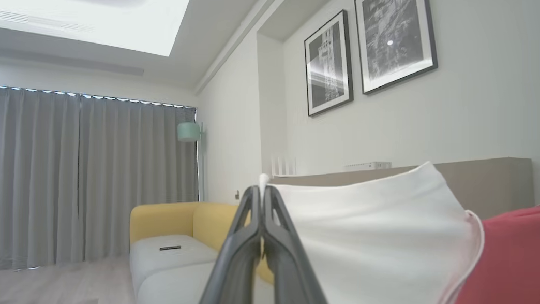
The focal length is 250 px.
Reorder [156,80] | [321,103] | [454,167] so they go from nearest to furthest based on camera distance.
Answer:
[454,167] < [321,103] < [156,80]

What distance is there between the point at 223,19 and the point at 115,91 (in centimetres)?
192.4

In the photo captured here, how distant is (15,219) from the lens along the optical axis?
256.4 centimetres

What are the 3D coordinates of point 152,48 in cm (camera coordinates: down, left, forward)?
(-115.7, 132.3, 284.8)

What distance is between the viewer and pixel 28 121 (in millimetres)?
2815

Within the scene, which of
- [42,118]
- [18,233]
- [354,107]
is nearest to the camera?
[354,107]

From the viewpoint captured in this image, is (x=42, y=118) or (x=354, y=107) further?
(x=42, y=118)

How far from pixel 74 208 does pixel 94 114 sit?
1.23 metres

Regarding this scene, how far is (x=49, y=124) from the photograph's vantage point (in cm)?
291.4

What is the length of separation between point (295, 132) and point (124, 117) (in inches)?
99.37

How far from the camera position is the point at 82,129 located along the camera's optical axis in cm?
309.4

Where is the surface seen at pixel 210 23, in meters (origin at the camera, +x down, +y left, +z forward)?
(-1.246, 0.576, 2.502)

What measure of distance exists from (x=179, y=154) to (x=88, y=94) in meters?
1.38

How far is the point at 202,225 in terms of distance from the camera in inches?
92.91

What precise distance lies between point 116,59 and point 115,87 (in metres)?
0.49

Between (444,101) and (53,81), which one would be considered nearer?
(444,101)

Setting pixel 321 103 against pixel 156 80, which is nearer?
pixel 321 103

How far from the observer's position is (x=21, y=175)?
2694mm

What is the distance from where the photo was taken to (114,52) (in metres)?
2.88

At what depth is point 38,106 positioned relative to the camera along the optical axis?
113.65 inches

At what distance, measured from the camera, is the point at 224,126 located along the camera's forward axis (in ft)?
9.47

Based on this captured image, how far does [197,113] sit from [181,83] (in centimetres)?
47.7

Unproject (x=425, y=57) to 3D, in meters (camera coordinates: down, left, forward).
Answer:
(-0.468, -0.774, 1.303)
